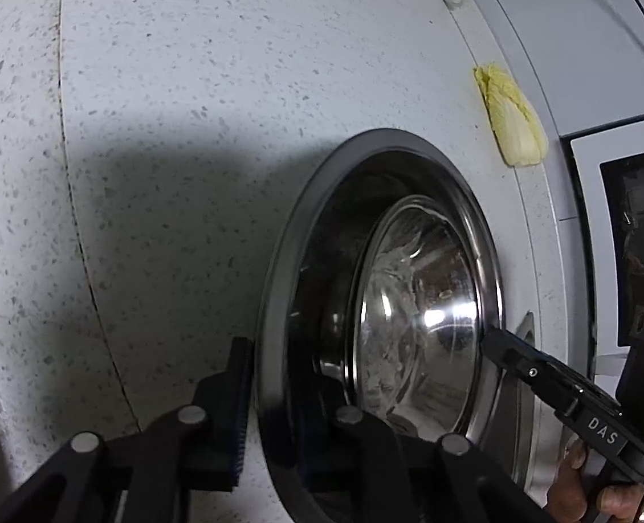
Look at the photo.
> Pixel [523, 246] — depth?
about 43.5 centimeters
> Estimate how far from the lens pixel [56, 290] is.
about 8.6 centimeters
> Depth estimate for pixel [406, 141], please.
about 14.0 centimeters
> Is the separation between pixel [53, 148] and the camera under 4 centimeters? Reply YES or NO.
NO
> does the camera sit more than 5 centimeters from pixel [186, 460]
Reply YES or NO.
YES
